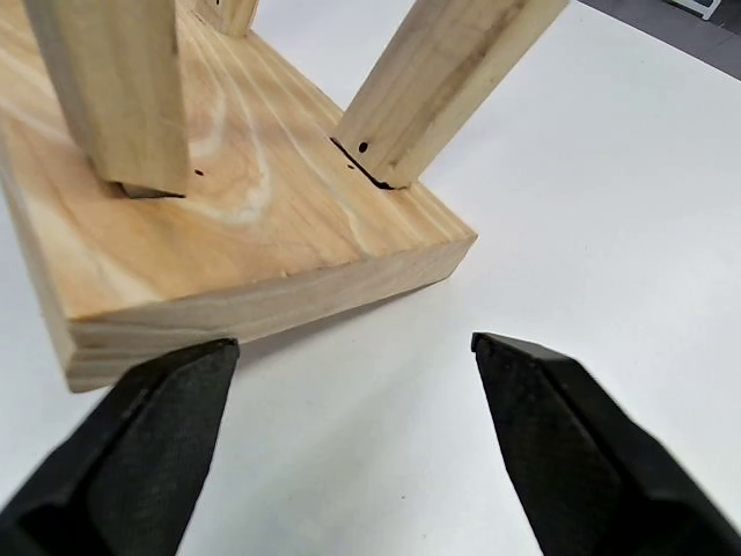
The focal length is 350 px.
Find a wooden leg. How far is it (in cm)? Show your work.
Position in the image: (454, 49)
Endpoints: (400, 29), (482, 100)
Apparent span = √((482 − 400)² + (100 − 29)²) = 108 px
Actual span ≈ 4.0 cm
Depth = focal length × actual span ÷ apparent span = 350 × 4.0 ÷ 108 = 13.0 cm
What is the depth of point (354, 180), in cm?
14.8
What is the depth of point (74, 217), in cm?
7.6
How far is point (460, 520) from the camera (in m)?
0.122
